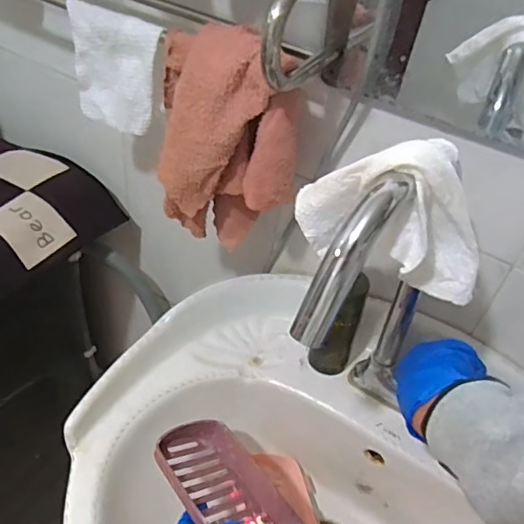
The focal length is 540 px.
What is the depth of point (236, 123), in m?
0.474
